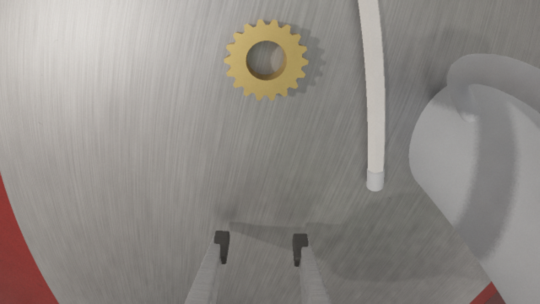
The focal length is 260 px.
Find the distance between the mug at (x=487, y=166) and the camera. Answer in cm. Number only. 7.4
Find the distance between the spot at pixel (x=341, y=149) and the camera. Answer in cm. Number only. 12.7
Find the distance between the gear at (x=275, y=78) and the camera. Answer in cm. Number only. 9.8
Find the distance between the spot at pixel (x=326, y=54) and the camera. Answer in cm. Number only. 10.6
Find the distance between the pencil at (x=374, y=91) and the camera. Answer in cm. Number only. 10.5
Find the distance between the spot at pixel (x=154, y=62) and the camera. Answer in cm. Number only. 10.3
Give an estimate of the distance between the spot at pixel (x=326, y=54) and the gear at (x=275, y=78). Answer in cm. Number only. 2.7
